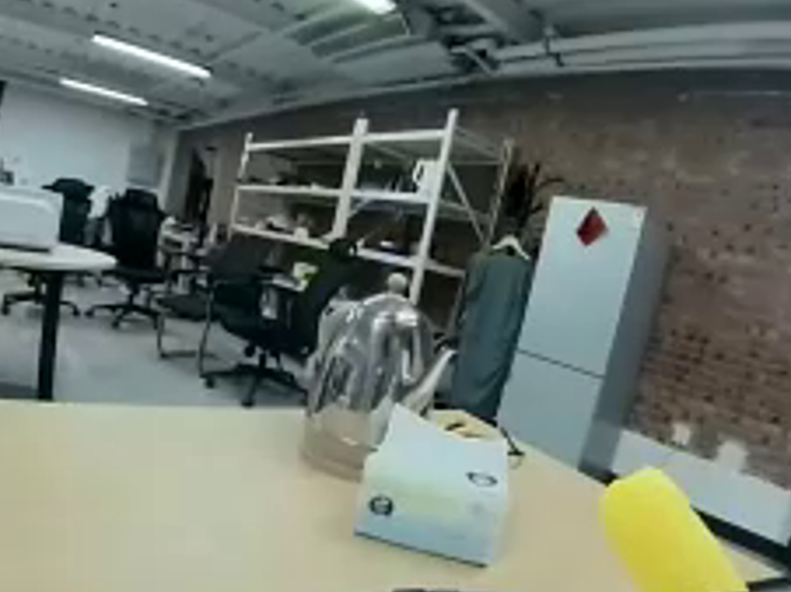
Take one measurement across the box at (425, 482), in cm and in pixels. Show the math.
Real size ≈ 13.1 cm
Opposite edges: (364, 467), (507, 503)
Size in pixels = √((507 - 364)² + (503 - 467)²) = 147 px
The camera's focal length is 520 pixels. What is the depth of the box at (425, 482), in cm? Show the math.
Distance from the camera = focal length × real size / size in pixels = 520 × 13.1 / 147 = 46.3 cm
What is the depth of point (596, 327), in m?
2.44
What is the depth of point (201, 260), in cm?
455.1
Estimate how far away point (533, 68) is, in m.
3.18
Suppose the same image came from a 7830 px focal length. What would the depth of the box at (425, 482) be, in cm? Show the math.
Distance from the camera = focal length × real size / size in pixels = 7830 × 13.1 / 147 = 697.8 cm
